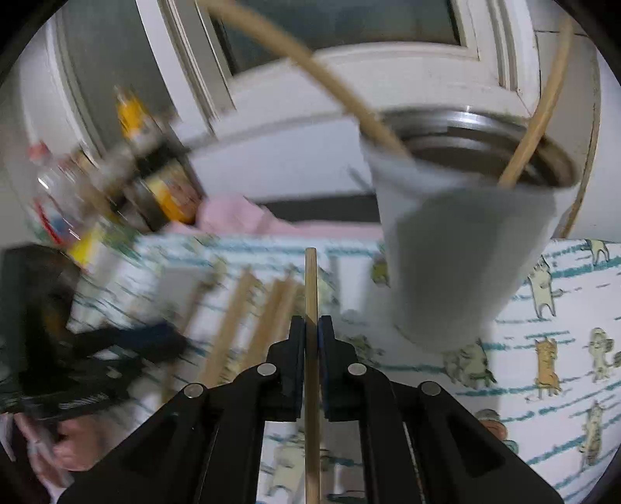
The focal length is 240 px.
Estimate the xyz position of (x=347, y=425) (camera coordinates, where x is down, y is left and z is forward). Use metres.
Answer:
(0.097, -0.021, 0.117)

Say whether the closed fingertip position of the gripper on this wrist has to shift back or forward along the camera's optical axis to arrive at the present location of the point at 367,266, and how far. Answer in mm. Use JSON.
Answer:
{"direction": "forward", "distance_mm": 64}

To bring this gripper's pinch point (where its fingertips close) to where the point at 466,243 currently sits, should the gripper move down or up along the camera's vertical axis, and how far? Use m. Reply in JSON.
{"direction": "up", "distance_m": 0.042}

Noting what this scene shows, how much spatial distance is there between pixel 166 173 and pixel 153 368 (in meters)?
0.251

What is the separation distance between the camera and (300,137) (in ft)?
0.849

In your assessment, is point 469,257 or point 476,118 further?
point 476,118

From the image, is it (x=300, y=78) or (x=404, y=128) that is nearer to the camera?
(x=404, y=128)

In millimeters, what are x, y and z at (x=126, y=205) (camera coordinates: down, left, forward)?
(-90, 297, 291)

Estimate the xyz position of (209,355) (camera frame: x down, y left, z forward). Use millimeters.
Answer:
(76, 83, 170)

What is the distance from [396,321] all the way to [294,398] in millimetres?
103

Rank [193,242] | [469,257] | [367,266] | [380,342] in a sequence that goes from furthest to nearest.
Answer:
[193,242]
[367,266]
[380,342]
[469,257]

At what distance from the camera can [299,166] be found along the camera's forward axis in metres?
0.285

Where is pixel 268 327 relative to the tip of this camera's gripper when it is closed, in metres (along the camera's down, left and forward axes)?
(0.015, 0.035, 0.049)

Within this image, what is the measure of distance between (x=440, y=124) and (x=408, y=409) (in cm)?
13.4

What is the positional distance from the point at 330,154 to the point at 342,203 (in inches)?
2.46

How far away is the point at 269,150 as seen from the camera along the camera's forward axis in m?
0.278

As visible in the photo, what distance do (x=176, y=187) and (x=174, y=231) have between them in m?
0.075

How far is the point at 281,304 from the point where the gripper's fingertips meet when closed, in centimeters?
6.7

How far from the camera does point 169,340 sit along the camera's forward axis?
13.0 centimetres

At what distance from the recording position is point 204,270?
0.225 meters

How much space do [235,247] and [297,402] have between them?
19.5cm

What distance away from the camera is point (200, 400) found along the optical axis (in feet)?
0.197

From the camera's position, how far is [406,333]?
140mm

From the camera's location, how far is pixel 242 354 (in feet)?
0.550

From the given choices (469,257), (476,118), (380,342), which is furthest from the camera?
(380,342)

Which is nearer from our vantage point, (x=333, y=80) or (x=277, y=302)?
(x=333, y=80)

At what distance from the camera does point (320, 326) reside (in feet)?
0.367
